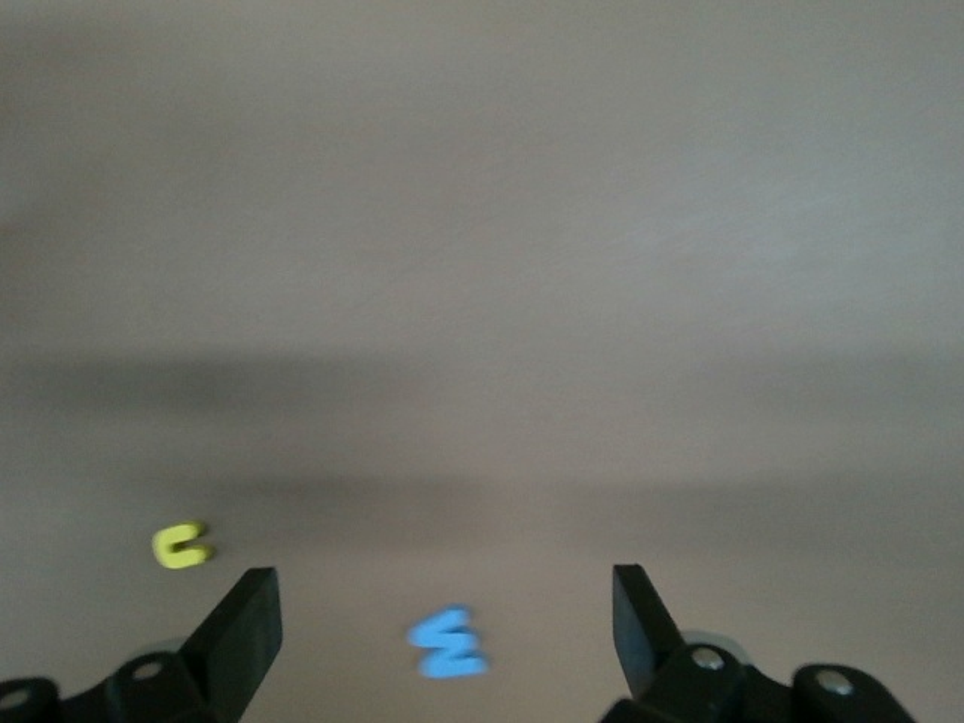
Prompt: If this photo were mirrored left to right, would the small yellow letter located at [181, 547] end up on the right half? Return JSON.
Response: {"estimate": "yes"}

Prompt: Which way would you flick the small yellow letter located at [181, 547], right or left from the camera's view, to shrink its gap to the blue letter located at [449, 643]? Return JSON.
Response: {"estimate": "right"}

